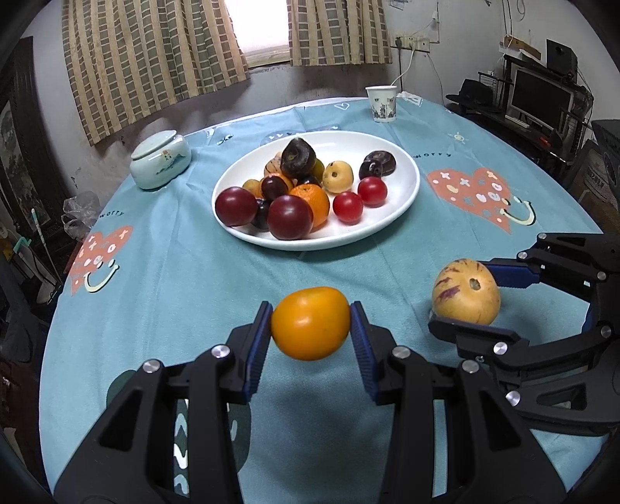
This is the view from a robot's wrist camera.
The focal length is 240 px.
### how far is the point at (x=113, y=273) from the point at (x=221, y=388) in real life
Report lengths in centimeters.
29.0

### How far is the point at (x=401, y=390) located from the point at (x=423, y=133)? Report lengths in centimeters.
48.0

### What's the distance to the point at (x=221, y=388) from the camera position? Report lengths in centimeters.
6.4

